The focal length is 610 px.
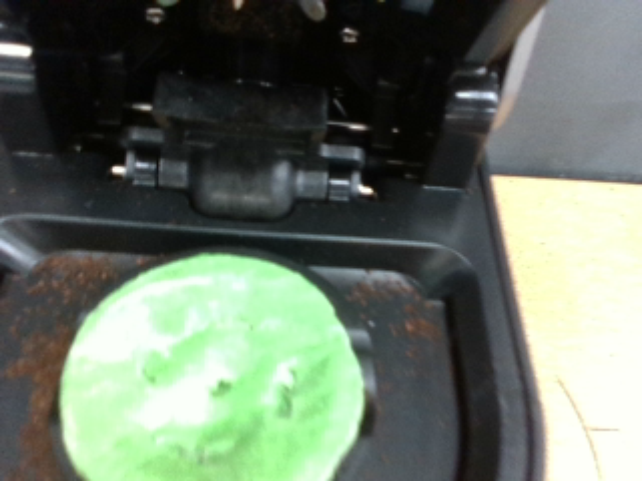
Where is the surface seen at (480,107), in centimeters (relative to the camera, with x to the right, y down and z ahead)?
(3.2, -2.9, 13.3)

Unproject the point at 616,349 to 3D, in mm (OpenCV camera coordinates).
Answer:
(208, 80, 451)

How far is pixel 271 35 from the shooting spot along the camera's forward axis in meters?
0.131

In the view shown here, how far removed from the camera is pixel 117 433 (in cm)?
10.4

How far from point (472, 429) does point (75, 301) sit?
0.084 m

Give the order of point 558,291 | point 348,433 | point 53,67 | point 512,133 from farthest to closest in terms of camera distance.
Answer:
point 512,133 → point 558,291 → point 53,67 → point 348,433

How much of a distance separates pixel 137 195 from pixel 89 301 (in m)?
0.025

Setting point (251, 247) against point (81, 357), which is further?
point (251, 247)

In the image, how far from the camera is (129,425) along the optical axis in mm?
106

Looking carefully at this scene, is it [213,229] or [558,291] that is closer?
[213,229]

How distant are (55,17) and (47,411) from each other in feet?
0.251

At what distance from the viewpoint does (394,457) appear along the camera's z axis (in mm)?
117

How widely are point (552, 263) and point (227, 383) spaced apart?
42.8 cm

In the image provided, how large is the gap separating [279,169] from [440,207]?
0.127 ft

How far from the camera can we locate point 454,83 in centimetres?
13.2

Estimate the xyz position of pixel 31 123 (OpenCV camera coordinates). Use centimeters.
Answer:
(-6.4, -2.5, 13.2)

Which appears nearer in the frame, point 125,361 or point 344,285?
point 125,361

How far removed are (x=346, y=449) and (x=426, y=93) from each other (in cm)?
8.3

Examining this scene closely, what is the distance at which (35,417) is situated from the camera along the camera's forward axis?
0.367 feet

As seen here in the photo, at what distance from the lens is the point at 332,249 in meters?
0.137

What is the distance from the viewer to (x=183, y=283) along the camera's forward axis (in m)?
0.121

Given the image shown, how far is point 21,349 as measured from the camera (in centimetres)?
11.9

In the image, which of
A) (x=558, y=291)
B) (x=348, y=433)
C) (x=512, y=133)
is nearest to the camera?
(x=348, y=433)
